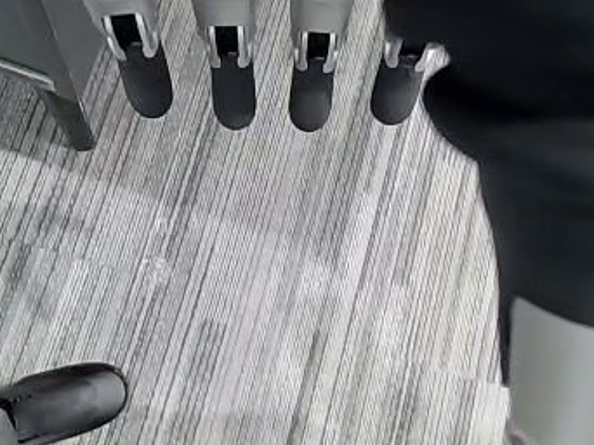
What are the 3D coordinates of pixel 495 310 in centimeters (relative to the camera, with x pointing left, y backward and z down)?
(-25.4, -69.0, 11.3)

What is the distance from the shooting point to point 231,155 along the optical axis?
25.45 inches

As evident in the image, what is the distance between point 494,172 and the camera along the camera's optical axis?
68 millimetres

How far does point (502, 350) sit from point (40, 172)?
59.9 cm

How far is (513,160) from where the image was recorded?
0.064 meters

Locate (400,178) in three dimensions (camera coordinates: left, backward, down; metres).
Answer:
(-0.132, -0.692, -0.056)

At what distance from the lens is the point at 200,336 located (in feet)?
1.979

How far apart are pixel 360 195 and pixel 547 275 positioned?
608 millimetres

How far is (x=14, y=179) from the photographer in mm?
588

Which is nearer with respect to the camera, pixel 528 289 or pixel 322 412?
pixel 528 289

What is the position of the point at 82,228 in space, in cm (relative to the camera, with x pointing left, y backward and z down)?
(23.1, -59.5, 0.7)

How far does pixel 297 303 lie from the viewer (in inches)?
24.97

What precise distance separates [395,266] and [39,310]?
1.320ft

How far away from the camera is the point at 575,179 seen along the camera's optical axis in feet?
0.199

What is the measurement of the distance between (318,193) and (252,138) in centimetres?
10.3

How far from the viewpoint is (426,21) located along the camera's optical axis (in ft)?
0.213

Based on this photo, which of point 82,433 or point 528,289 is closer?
point 528,289

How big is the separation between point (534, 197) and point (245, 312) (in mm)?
570

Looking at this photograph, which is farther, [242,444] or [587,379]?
[242,444]

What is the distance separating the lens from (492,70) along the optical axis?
0.203 feet

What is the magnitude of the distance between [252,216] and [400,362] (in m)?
0.249
